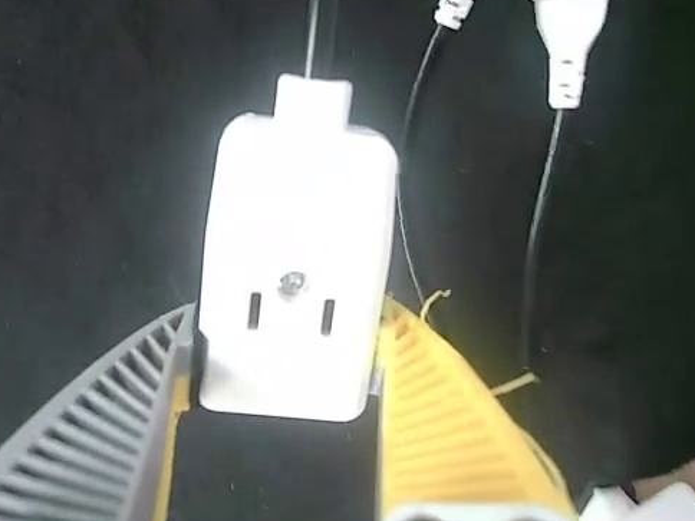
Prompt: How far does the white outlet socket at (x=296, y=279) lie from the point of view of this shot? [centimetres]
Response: Around 11.6 cm

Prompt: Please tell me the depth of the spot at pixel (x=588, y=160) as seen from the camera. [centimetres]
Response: Around 22.5 cm

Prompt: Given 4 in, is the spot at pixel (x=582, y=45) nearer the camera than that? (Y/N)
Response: N

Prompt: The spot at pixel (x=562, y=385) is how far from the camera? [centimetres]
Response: Around 25.5 cm

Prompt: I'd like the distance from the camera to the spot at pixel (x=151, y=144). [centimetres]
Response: Around 23.1 cm

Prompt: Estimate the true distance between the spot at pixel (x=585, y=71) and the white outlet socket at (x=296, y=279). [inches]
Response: Around 5.7 in

